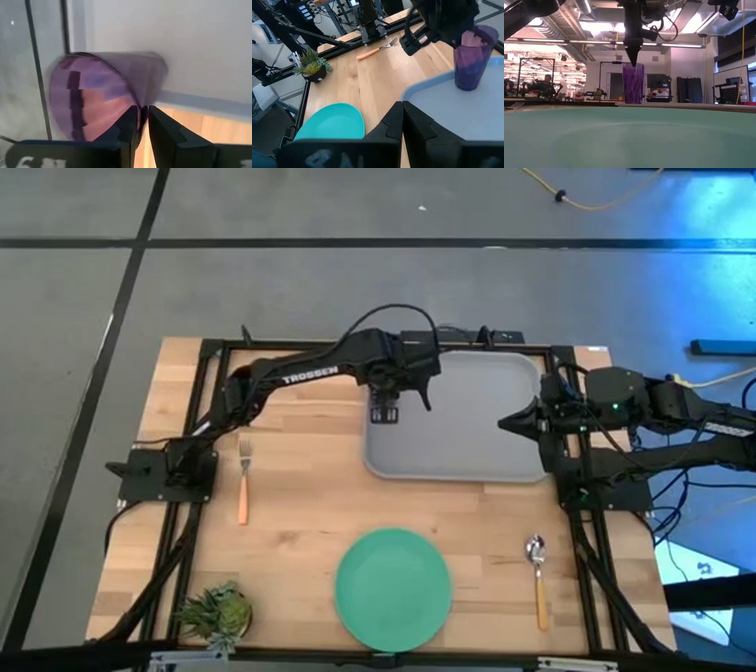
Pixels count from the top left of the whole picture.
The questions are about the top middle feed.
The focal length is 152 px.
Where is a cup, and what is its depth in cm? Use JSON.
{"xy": [472, 58], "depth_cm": 32.7}
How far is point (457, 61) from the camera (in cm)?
36.2
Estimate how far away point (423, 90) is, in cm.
47.6
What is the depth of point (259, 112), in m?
0.985
